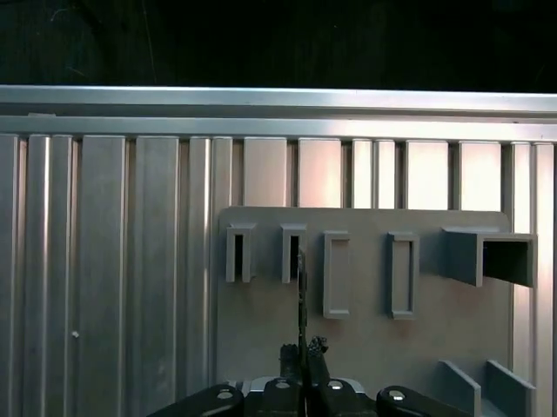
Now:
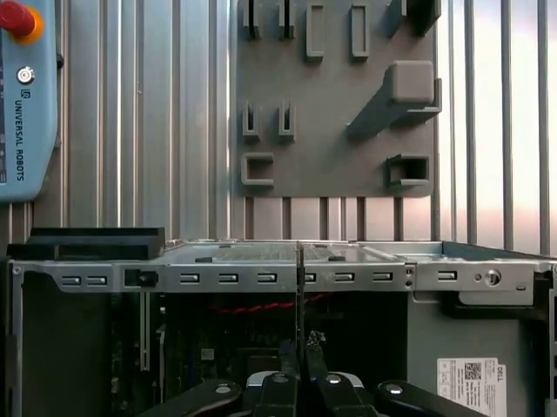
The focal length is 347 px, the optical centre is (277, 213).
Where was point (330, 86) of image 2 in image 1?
[355, 349]
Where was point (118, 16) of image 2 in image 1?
[43, 230]
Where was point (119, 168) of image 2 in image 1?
out of view
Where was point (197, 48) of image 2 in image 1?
[159, 281]
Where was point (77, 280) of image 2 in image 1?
out of view
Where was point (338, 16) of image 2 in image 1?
[372, 244]
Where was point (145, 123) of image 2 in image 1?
[83, 389]
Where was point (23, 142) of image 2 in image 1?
out of view
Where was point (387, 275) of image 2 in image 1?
out of view
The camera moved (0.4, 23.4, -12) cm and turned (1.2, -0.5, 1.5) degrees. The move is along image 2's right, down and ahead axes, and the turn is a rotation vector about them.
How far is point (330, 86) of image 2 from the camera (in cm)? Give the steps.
Match in image 1: (355, 349)
Lens distortion: small
Without the rotation = (355, 349) rotated by (-1.2, 0.5, -1.5) degrees = (363, 356)
Parallax in y = 356 − 86 = 270 px
Pixels from centre = 356 − 213 = 143 px
Depth = (focal length × move down − pixels from centre × move ahead) ÷ parallax = (347 × 23.4 − 143 × (-12)) ÷ 270 = (8119.8 − (-1716)) ÷ 270 = 9835.8 ÷ 270 = 36.4 cm
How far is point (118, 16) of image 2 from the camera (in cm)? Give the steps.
Match in image 1: (43, 230)
Lens distortion: small
Without the rotation = (43, 230) rotated by (-1.2, 0.5, -1.5) degrees = (48, 243)
Parallax in y = 243 − 16 = 227 px
Pixels from centre = 243 − 213 = 30 px
Depth = (focal length × move down − pixels from centre × move ahead) ÷ parallax = (347 × 23.4 − 30 × (-12)) ÷ 227 = (8119.8 − (-360)) ÷ 227 = 8479.8 ÷ 227 = 37.4 cm
